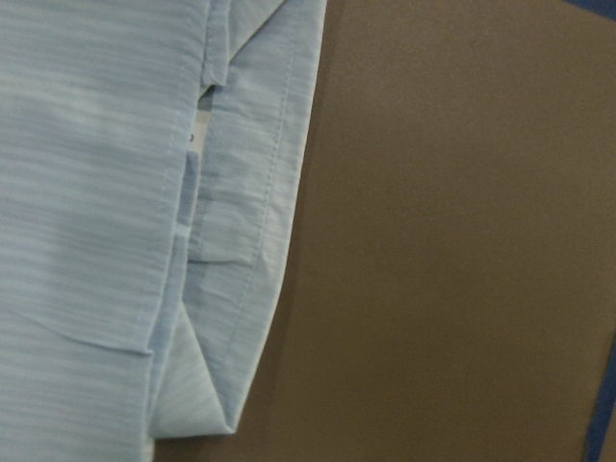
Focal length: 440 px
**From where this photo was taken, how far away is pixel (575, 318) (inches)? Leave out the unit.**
8.1

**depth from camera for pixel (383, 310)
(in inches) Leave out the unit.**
7.7

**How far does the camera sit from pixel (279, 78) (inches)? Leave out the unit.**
7.3

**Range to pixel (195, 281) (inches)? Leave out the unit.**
7.2

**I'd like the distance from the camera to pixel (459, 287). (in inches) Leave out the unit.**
7.8

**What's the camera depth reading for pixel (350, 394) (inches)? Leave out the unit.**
7.7

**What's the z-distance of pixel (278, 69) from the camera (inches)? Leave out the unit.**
7.3

